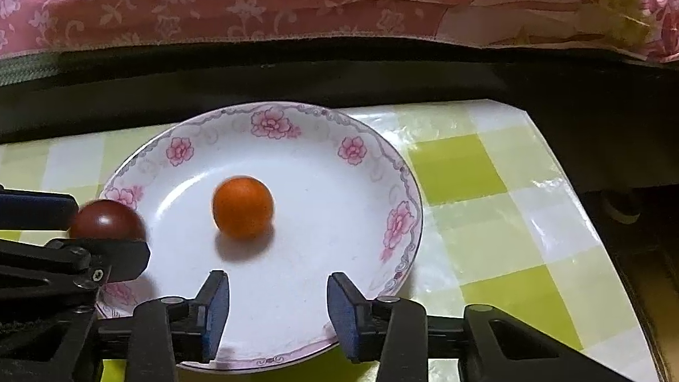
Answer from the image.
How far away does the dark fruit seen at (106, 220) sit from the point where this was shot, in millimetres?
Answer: 183 millimetres
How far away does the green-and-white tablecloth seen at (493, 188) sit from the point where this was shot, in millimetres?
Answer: 245 millimetres
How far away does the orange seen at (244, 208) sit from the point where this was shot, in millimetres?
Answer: 224 millimetres
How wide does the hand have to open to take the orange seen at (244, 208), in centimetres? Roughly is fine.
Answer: 3 centimetres
